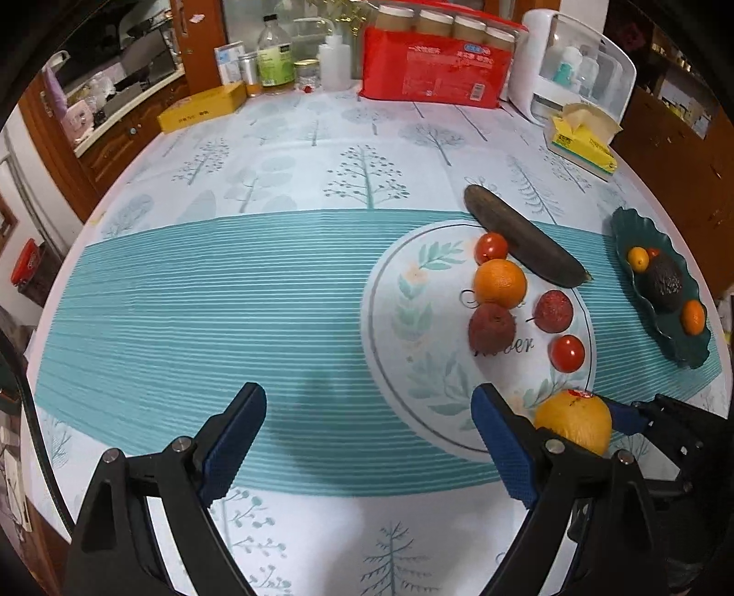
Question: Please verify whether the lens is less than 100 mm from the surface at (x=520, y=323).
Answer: No

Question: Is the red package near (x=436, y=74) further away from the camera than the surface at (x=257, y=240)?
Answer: Yes

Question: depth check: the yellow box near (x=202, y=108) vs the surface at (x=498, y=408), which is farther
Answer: yellow box near (x=202, y=108)

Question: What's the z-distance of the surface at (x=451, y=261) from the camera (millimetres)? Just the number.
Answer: 222

